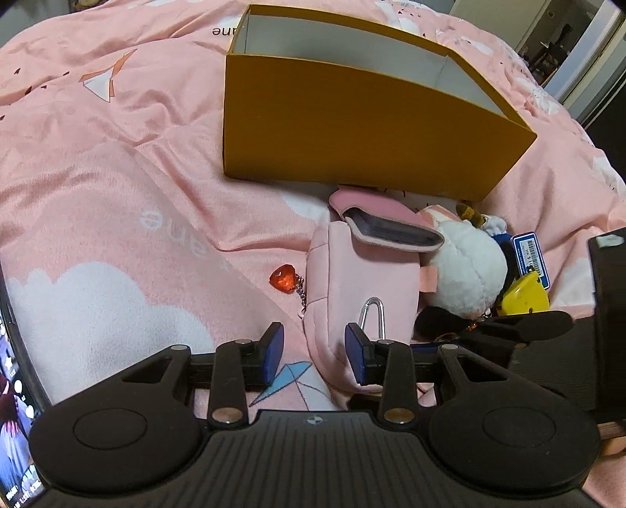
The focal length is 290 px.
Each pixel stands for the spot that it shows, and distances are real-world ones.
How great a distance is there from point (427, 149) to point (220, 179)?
0.607 ft

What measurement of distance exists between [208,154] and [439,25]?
0.976 m

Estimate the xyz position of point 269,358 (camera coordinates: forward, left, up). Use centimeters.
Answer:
(11.0, 1.7, -3.9)

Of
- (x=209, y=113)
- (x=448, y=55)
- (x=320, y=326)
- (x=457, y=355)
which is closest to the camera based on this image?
(x=457, y=355)

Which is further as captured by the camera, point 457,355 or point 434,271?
point 434,271

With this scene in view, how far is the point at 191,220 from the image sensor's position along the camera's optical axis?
0.676 ft

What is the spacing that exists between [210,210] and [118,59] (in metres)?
0.320

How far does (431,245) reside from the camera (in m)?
0.217

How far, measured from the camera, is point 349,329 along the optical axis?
0.134 meters

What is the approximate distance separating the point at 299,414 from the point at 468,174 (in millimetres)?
291

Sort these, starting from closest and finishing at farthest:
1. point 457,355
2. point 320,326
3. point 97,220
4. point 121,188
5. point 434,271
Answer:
point 457,355 < point 97,220 < point 121,188 < point 320,326 < point 434,271

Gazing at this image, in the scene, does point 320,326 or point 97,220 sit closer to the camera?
point 97,220

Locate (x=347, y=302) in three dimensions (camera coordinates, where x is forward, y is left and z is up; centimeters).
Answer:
(19.6, -2.3, -2.9)

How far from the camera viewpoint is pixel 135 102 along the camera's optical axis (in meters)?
0.244

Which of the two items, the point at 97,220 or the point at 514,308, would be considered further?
the point at 514,308

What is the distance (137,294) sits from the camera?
0.108 m

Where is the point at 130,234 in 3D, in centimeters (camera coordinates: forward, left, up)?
(12.9, 9.4, 1.3)

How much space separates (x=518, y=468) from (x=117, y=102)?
0.400 metres

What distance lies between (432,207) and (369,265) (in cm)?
10.0

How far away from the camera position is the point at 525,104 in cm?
53.4

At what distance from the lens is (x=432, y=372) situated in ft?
0.293

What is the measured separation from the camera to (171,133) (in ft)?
0.823

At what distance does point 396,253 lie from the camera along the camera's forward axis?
220 mm
